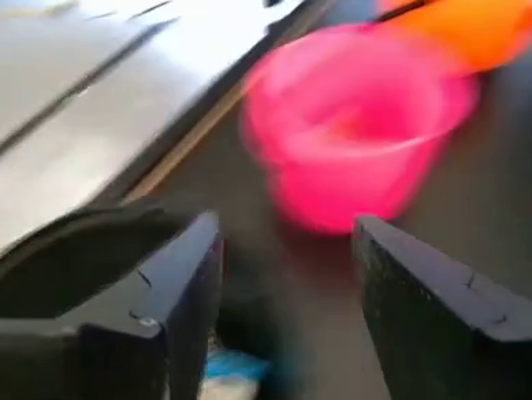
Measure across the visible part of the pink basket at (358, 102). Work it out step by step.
Real span ≈ 18.1 cm
Edges: (281, 207), (402, 31)
Apparent span = √((402 − 281)² + (207 − 31)²) = 214 px
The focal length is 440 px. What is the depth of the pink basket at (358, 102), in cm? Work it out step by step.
Distance from the camera = focal length × real span ÷ apparent span = 440 × 18.1 ÷ 214 = 37.2 cm
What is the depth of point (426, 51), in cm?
35.0
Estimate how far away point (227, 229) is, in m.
0.388
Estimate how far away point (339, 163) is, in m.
0.301
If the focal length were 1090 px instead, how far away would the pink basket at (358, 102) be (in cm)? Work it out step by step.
Distance from the camera = focal length × real span ÷ apparent span = 1090 × 18.1 ÷ 214 = 92.2 cm
